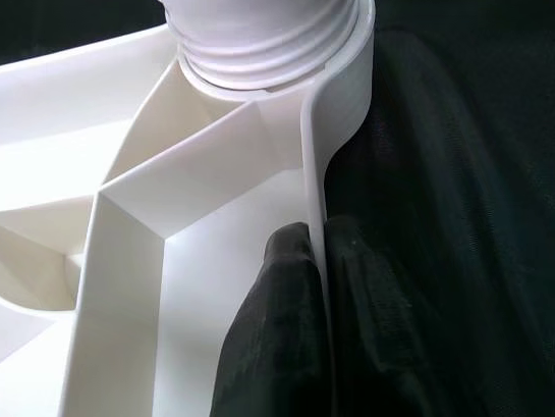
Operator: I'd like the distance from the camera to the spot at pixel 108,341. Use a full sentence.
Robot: The z-distance from the camera to the spot at pixel 108,341 is 11.0 cm.
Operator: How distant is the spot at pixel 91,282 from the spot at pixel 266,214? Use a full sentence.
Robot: Taking depth into account, the spot at pixel 266,214 and the spot at pixel 91,282 are 5.4 cm apart.
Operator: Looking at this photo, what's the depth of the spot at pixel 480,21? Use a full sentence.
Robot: The spot at pixel 480,21 has a depth from the camera of 13.5 cm.
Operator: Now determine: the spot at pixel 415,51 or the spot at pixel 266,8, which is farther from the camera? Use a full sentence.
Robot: For the spot at pixel 415,51 versus the spot at pixel 266,8, the deeper object is the spot at pixel 415,51.
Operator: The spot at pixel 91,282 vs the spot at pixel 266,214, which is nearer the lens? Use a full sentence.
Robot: Looking at the spot at pixel 91,282 and the spot at pixel 266,214, what sits nearer the lens is the spot at pixel 91,282.
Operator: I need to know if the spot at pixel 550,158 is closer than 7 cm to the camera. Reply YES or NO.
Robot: NO.
